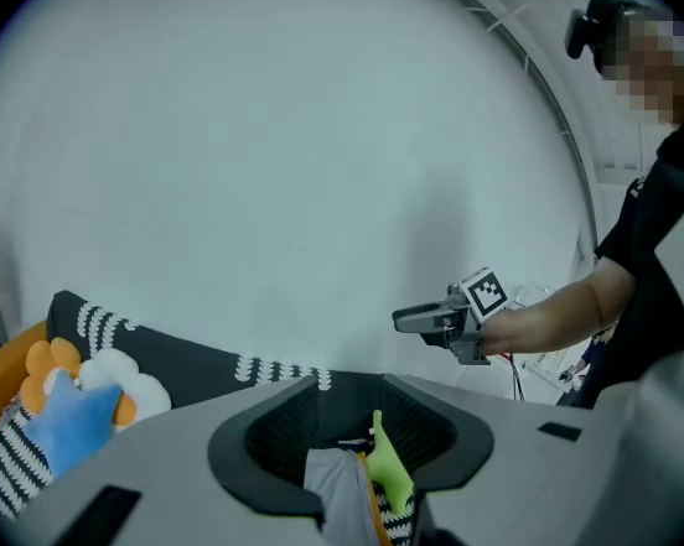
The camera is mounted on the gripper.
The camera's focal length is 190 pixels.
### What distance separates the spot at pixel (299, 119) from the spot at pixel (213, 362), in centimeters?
roughly 74.4 centimetres

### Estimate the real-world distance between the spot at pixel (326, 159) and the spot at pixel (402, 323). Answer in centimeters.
roughly 46.7 centimetres

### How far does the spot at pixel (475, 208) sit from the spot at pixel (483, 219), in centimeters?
roughly 7.8 centimetres

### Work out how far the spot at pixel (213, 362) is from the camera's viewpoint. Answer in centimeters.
roughly 46.9 centimetres

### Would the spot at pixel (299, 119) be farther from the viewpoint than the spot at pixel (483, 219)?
no

